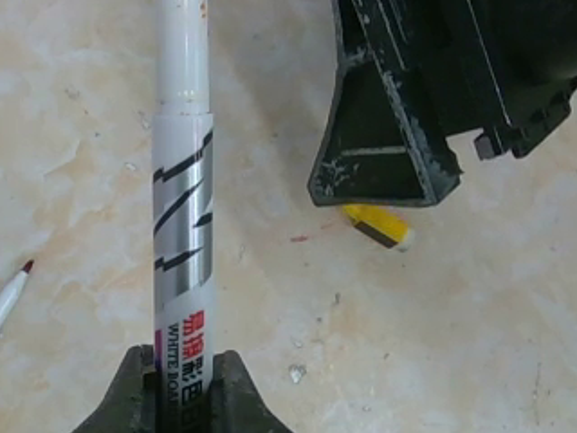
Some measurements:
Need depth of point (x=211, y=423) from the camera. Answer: 11.5 centimetres from the camera.
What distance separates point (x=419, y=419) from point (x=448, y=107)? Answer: Straight line: 15.8 centimetres.
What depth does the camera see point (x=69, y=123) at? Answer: Roughly 34.0 centimetres.
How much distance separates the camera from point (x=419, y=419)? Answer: I'd say 35.5 centimetres.
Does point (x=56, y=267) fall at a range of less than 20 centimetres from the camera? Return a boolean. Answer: False
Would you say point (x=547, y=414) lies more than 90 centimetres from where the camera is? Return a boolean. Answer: False
